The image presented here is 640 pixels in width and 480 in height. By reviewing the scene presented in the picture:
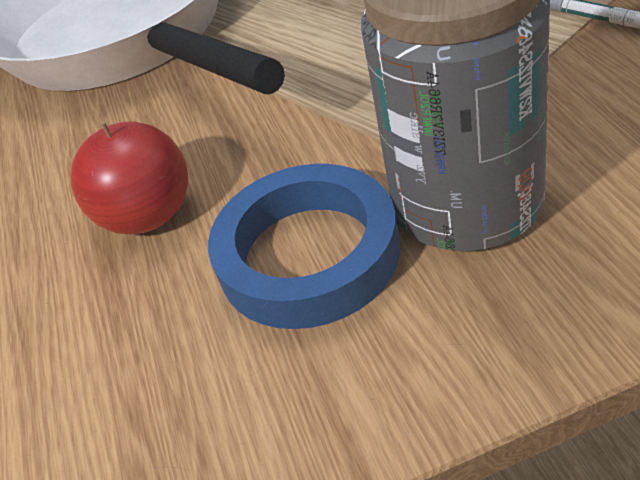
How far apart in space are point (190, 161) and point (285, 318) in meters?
0.175

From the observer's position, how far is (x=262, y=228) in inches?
17.89

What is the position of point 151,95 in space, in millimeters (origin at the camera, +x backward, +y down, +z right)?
(-591, -115, -134)

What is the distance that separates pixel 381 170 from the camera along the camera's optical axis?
475 mm

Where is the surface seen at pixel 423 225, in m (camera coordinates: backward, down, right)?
(-0.404, -0.008, 0.056)

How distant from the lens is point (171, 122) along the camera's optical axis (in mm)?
559

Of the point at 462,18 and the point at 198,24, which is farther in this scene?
the point at 198,24

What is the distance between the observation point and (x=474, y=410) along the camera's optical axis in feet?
1.131

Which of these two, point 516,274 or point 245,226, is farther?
point 245,226

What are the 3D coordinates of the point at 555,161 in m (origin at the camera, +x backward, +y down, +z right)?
(-0.449, -0.047, 0.142)

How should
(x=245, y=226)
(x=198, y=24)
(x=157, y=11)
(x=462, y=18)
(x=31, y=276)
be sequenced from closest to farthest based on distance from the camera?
(x=462, y=18)
(x=245, y=226)
(x=31, y=276)
(x=198, y=24)
(x=157, y=11)

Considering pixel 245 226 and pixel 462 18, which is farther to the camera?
pixel 245 226

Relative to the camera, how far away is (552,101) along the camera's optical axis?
1.605 feet

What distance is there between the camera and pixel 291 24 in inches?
24.43

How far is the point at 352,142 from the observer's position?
50.0 cm

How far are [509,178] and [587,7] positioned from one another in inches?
9.19

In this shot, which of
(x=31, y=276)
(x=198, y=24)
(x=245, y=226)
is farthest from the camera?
(x=198, y=24)

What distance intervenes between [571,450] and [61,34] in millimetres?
953

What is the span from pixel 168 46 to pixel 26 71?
13.1cm

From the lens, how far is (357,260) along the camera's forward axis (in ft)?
1.284

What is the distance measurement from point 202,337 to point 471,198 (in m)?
0.162

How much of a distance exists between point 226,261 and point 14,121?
11.68 inches

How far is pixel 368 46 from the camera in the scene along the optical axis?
13.70 inches
